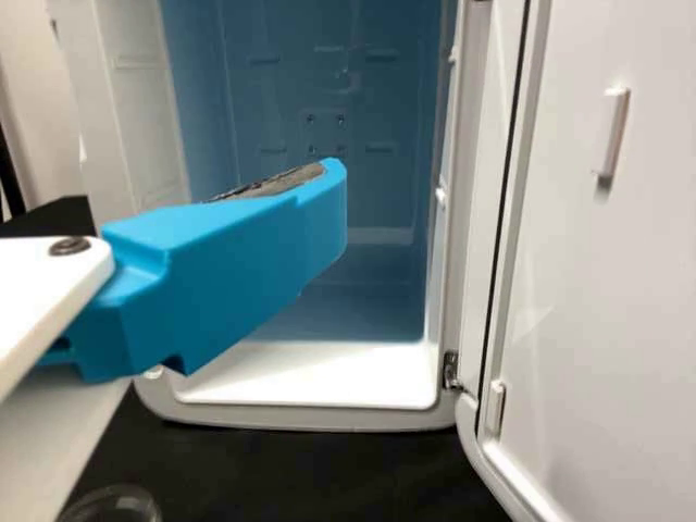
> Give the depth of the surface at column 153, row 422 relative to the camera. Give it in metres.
Maybe 0.398 m.
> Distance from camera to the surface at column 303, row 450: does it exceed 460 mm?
No
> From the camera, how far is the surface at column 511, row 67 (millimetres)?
Roughly 239 mm.
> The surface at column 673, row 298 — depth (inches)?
The surface at column 673, row 298 sits about 7.2 in away.
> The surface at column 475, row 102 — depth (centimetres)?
Depth: 27.2 cm.
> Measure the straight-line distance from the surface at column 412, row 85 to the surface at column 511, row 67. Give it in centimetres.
That's roughly 23.5 cm.
